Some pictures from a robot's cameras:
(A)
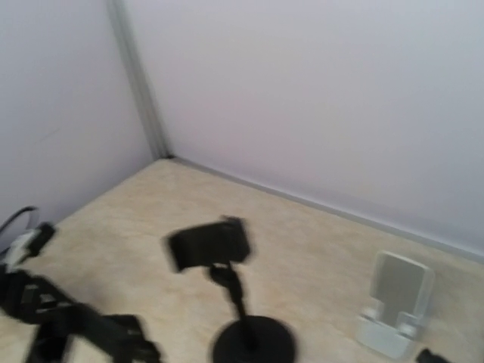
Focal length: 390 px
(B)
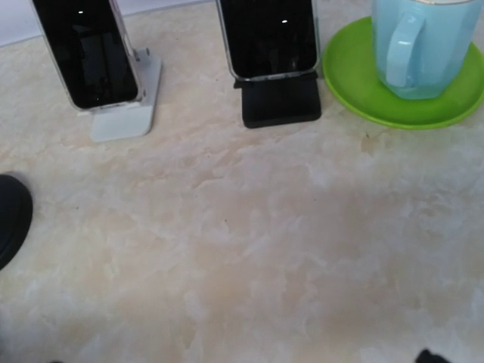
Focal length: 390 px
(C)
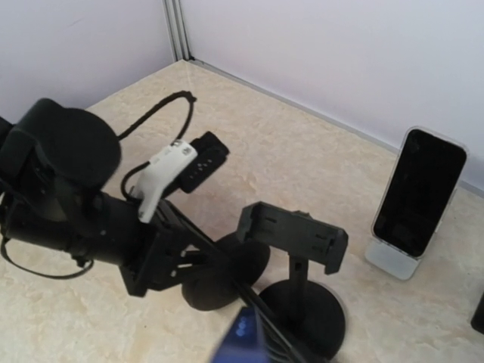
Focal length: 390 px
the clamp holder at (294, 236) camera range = 26.3 cm
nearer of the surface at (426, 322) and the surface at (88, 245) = the surface at (88, 245)
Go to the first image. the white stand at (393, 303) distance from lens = 43.2 cm
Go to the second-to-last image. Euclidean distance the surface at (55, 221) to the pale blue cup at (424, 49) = 33.7 cm
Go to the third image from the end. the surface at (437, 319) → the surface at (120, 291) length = 48.2 cm
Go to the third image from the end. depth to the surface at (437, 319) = 46.2 cm
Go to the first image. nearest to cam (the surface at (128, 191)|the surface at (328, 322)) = the surface at (328, 322)
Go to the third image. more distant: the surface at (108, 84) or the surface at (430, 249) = the surface at (108, 84)
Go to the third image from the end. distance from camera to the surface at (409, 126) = 53.9 cm
